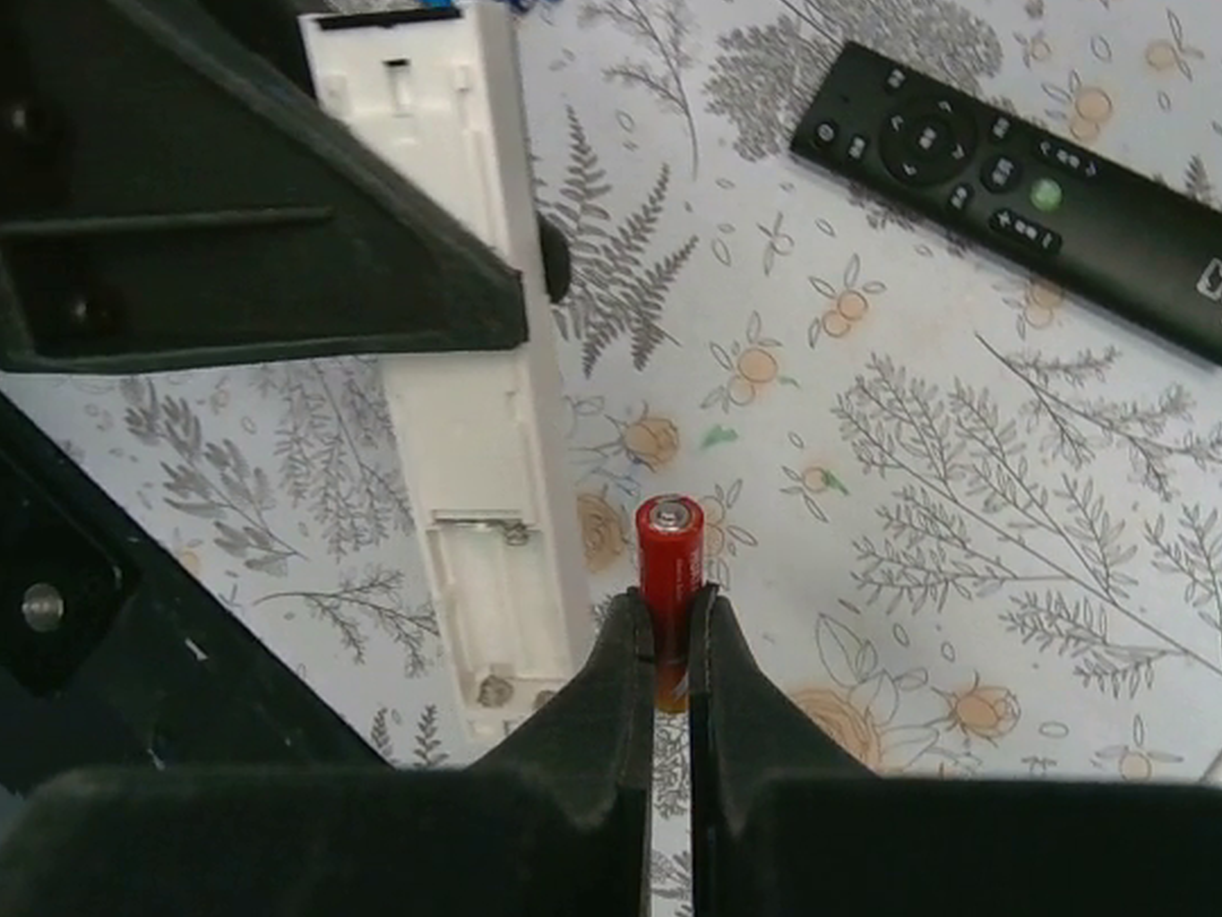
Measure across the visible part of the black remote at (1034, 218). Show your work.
Real size ~ 3.8 cm
Endpoints: (1014, 260), (1073, 143)
Size in pixels = sqrt((1073 - 1014)**2 + (260 - 143)**2) = 131 px
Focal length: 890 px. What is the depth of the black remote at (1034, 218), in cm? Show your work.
Depth = focal length * real size / size in pixels = 890 * 3.8 / 131 = 25.8 cm
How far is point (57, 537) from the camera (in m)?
0.357
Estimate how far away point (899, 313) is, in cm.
28.9
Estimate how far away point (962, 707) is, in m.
0.283
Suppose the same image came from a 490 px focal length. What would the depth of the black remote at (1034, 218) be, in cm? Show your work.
Depth = focal length * real size / size in pixels = 490 * 3.8 / 131 = 14.2 cm
